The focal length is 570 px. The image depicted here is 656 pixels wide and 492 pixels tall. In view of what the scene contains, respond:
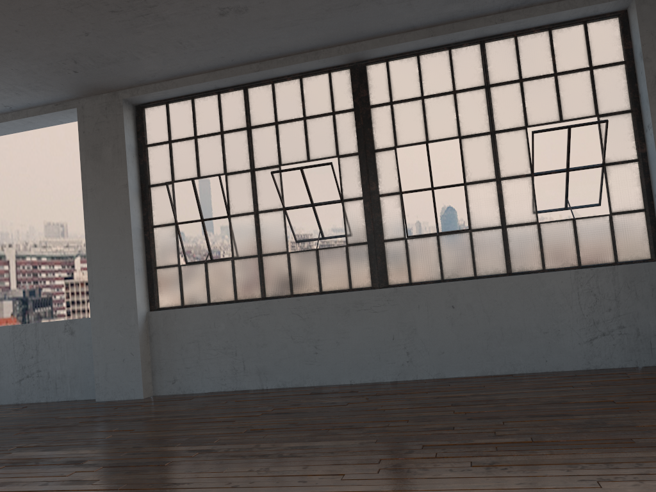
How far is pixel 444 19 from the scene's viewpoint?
5.17m

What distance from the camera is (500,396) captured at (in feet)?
13.6

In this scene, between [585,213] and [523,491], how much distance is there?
43.8 feet

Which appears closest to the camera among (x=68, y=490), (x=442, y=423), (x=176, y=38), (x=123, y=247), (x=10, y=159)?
(x=68, y=490)

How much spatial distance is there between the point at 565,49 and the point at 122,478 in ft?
16.6

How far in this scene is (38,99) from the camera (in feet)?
20.0

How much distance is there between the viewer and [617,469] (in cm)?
238

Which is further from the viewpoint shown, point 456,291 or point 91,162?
point 91,162

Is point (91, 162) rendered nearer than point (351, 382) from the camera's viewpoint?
No

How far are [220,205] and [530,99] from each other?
3228 mm

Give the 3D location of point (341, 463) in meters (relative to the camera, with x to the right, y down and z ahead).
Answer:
(0.07, 1.01, 2.84)

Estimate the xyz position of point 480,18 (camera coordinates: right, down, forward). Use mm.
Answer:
(1398, -2222, 5194)

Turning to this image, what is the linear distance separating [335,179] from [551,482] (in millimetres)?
3725

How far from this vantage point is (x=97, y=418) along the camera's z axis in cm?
490

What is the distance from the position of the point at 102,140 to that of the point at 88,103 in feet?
1.50

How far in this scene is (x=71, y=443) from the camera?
395 cm

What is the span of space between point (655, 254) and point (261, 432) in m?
3.72

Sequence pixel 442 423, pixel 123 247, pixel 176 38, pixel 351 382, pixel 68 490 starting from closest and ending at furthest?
pixel 68 490, pixel 442 423, pixel 176 38, pixel 351 382, pixel 123 247

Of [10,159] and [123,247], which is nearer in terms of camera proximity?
[123,247]

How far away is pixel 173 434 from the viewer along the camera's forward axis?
3.93 m

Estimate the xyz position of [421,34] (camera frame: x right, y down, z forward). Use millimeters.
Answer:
(873, -2130, 5316)

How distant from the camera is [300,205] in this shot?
578 centimetres

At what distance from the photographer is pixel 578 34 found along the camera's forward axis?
523cm
